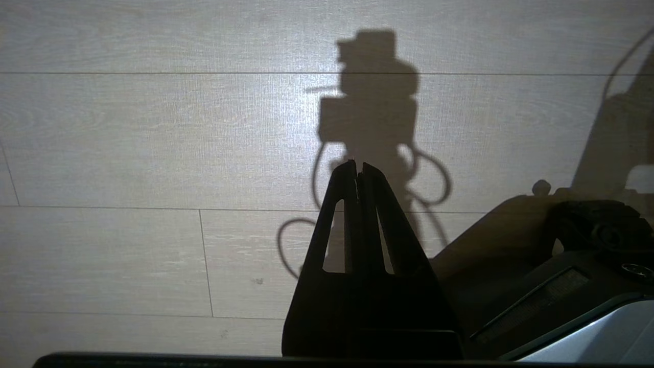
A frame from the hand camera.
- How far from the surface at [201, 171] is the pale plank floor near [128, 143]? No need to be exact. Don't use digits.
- Eleven centimetres
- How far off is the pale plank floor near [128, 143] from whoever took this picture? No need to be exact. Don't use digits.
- Forty-eight centimetres
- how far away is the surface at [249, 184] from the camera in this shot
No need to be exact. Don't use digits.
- Forty-nine centimetres
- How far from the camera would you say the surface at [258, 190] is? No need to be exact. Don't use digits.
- Forty-nine centimetres
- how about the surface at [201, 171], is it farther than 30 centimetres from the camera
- Yes
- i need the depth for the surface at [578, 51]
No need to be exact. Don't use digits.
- Forty-three centimetres
